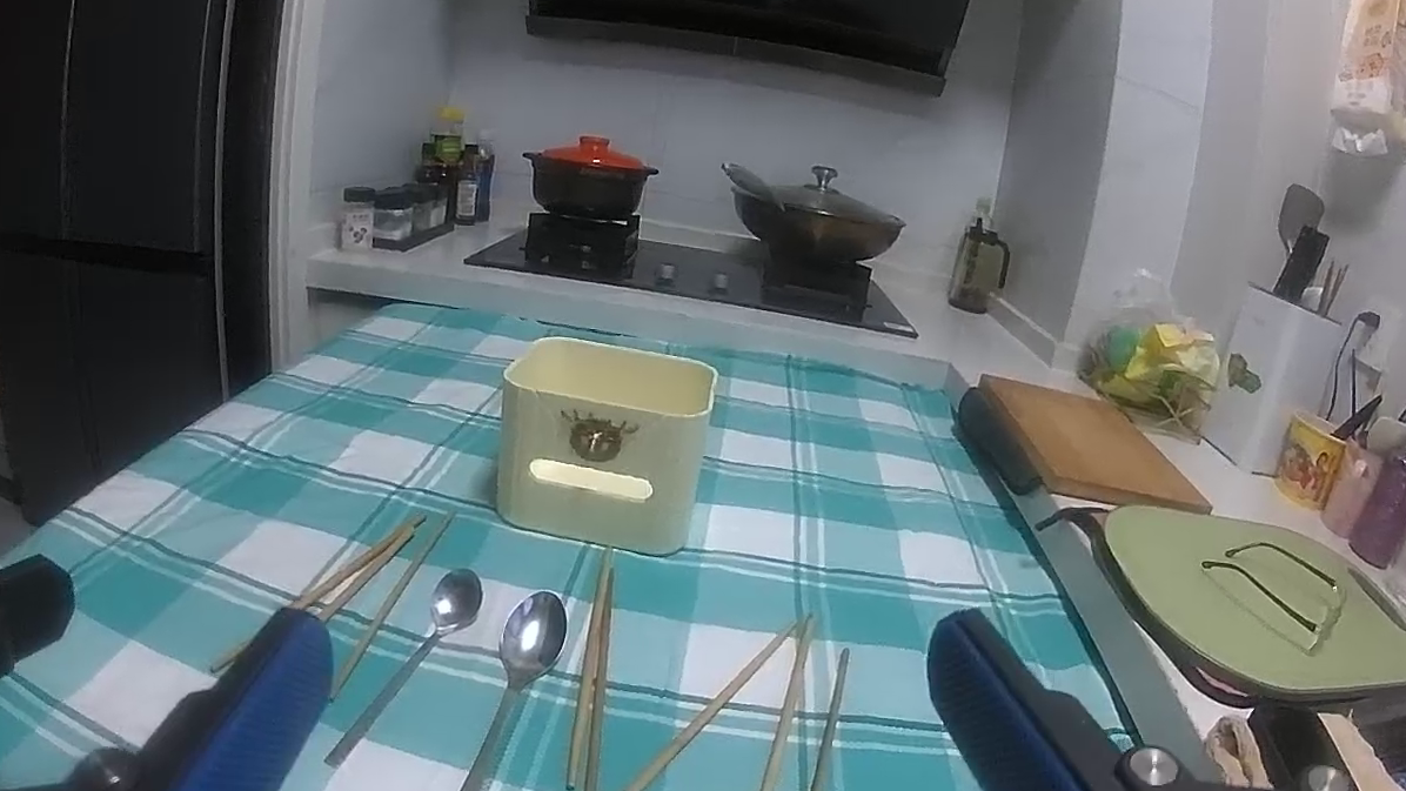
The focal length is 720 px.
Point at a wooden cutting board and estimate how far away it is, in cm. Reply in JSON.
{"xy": [1086, 453], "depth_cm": 67.1}
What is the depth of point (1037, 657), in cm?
47.7
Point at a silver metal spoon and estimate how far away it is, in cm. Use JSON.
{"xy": [537, 622], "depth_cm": 44.3}
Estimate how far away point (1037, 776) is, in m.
0.07
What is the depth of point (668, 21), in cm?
132.7
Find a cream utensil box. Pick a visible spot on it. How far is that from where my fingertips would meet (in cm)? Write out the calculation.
Where the fingertips would meet: at (632, 597), depth ≈ 12.9 cm
Cream utensil box: at (603, 426), depth ≈ 53.5 cm
Ahead = object depth - fingertip depth = 53.5 - 12.9 = 40.6 cm
Right of the fingertips ≈ -1.8 cm
Down from the fingertips ≈ -1.6 cm
Distance = √(ahead² + right² + down²) = √(40.6² + (-1.8)² + (-1.6)²) = 40.7 cm
